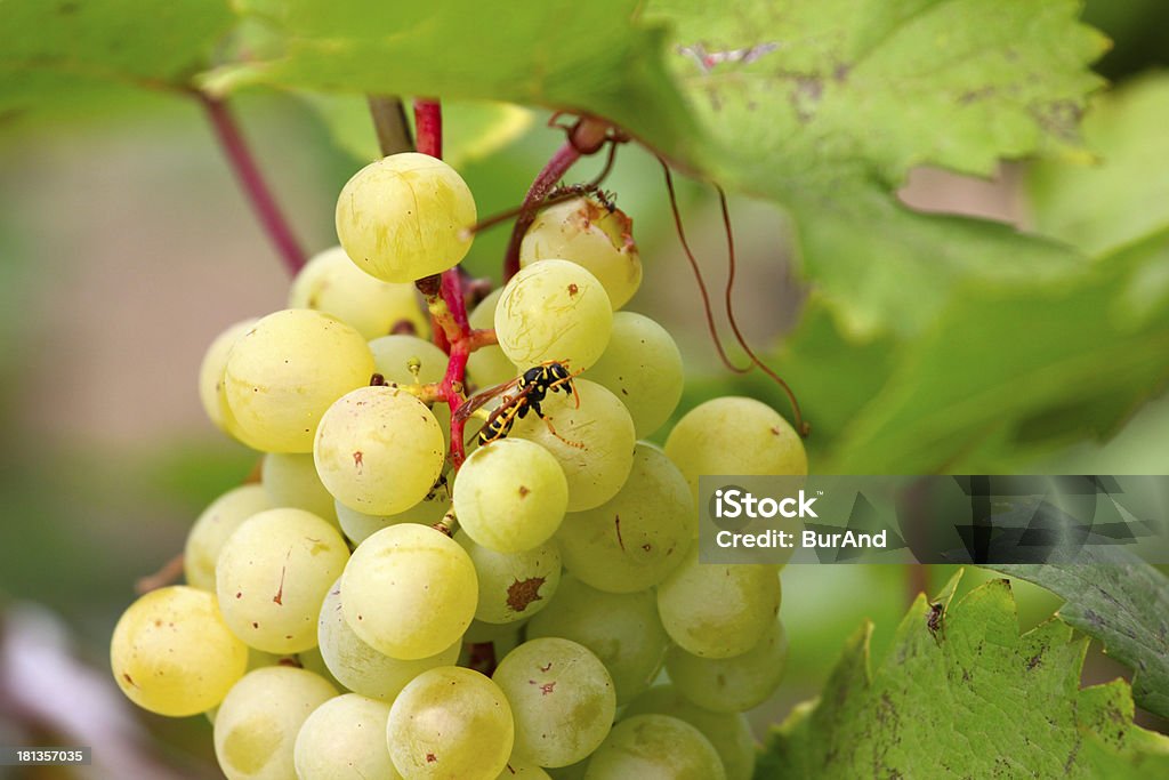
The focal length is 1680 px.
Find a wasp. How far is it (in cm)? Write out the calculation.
Pixel: (522, 400)
Opposite edges: (459, 419), (579, 372)
Size in the image = √((579 - 459)² + (419 - 372)²) = 129 px
Actual size ≈ 1.4 cm
Distance = focal length × actual size / size in the image = 1680 × 1.4 / 129 = 18.2 cm
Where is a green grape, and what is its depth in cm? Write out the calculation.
Pixel: (292, 377)
Opposite edges: (241, 428), (345, 324)
Size in the image = √((345 - 241)² + (428 - 324)²) = 147 px
Actual size ≈ 1.7 cm
Distance = focal length × actual size / size in the image = 1680 × 1.7 / 147 = 19.4 cm
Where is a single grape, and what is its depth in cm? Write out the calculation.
Pixel: (633, 529)
Opposite edges: (583, 581), (682, 476)
Size in the image = √((682 - 583)² + (581 - 476)²) = 144 px
Actual size ≈ 1.7 cm
Distance = focal length × actual size / size in the image = 1680 × 1.7 / 144 = 19.8 cm
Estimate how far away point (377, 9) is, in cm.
16.7
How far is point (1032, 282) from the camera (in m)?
0.180
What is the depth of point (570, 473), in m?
0.188
